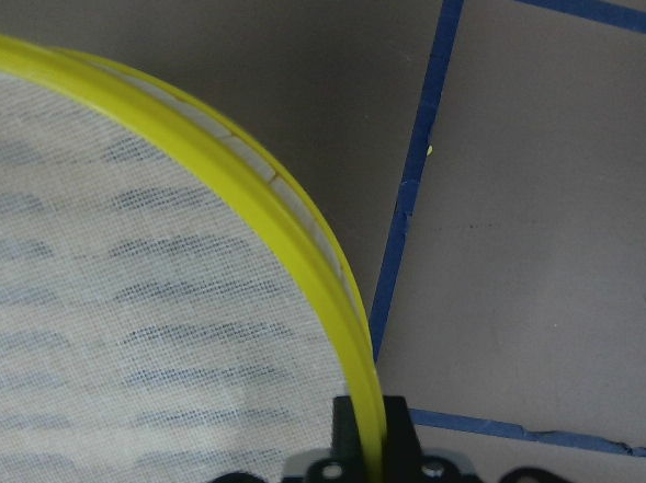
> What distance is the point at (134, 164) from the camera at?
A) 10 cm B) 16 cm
B)
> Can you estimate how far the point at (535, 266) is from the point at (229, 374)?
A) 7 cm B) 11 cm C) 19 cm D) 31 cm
C)
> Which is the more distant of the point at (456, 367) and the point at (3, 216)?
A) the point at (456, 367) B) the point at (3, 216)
A)
